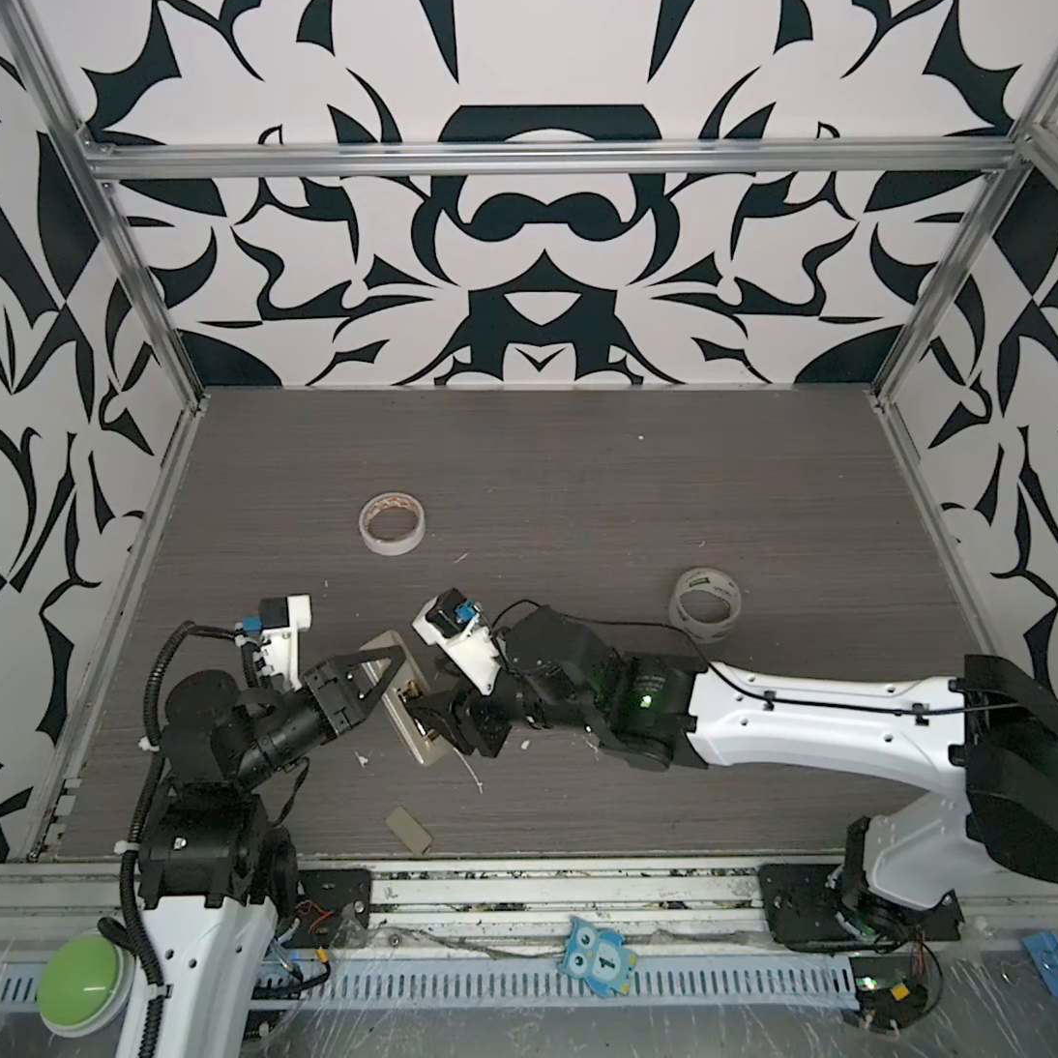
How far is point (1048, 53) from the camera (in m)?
0.87
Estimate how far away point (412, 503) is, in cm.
105.4
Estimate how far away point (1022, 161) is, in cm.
92.4
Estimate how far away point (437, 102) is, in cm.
90.1
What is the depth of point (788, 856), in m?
0.79
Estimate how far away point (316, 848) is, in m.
0.79
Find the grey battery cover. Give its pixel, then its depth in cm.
(398, 820), 81.1 cm
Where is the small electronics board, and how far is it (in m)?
(892, 992), 0.715 m
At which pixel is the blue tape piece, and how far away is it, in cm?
(1045, 950), 71.4 cm
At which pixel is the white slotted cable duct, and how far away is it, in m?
(827, 982), 0.718 m
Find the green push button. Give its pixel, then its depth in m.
(80, 988), 0.703 m
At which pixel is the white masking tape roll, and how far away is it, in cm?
(391, 523), 105.2 cm
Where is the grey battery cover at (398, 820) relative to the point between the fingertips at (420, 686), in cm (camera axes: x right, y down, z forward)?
-3.4, 17.4, 8.3
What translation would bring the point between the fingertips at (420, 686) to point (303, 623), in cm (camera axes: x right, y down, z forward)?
-10.9, -6.8, -2.4
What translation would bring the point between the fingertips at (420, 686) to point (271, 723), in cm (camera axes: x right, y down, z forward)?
-12.1, 0.8, -8.2
